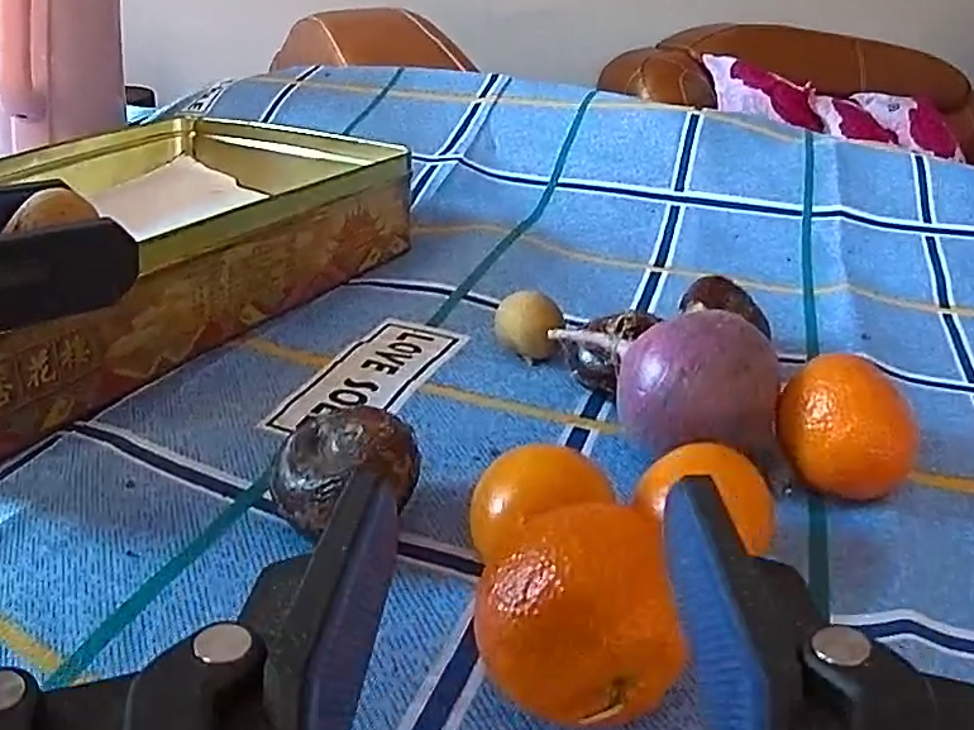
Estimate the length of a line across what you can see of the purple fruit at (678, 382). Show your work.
True span ≈ 4.8 cm
Opposite edges: (617, 379), (780, 389)
Span in the image = √((780 − 617)² + (389 − 379)²) = 163 px
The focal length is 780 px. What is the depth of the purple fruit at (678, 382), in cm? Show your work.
Distance = focal length × true span ÷ span in the image = 780 × 4.8 ÷ 163 = 23.0 cm
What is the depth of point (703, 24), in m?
2.957
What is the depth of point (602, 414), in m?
0.265
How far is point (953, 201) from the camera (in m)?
0.429
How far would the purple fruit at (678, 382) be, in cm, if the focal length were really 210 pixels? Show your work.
Distance = focal length × true span ÷ span in the image = 210 × 4.8 ÷ 163 = 6.2 cm
